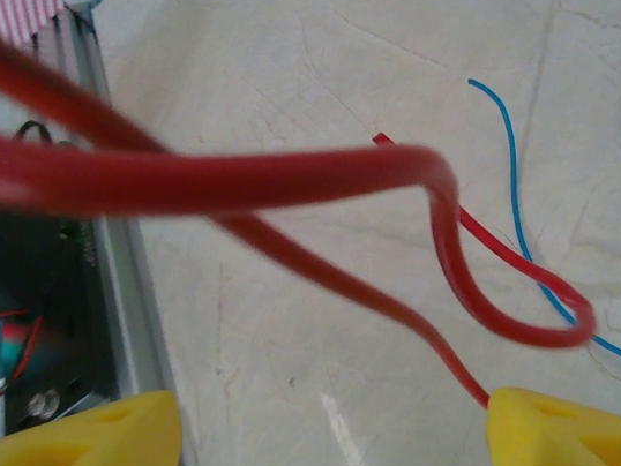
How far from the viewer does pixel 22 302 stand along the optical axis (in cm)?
24.7

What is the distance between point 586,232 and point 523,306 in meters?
0.032

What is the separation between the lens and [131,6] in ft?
1.265

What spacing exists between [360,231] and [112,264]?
146 mm

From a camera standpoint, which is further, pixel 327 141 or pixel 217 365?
pixel 327 141

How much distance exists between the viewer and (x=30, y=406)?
23.5 cm

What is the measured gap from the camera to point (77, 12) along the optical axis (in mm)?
469

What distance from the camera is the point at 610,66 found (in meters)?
0.164

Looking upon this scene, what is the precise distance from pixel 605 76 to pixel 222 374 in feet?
0.624

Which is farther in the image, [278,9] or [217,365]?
[278,9]

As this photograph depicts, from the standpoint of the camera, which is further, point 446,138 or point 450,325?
point 446,138

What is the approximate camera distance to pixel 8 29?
0.456 m

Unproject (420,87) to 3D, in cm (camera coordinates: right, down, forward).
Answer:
(5.0, -6.5, 20.3)

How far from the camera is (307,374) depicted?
174mm

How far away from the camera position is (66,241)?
260mm

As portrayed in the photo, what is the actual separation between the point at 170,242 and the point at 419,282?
0.453ft

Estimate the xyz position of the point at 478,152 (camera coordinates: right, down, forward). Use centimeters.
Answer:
(6.6, -3.1, 17.6)
